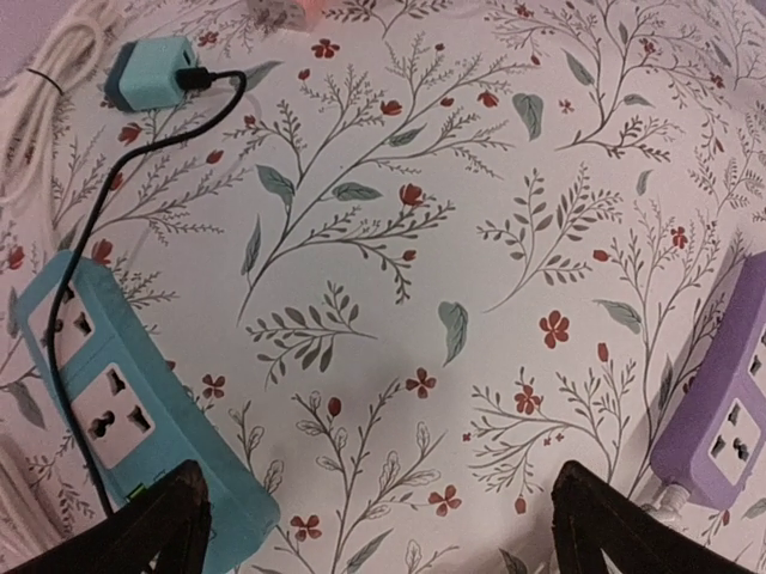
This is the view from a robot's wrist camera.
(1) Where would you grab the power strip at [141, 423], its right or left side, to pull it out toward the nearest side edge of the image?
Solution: Left.
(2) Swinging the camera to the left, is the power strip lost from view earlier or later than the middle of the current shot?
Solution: Later.
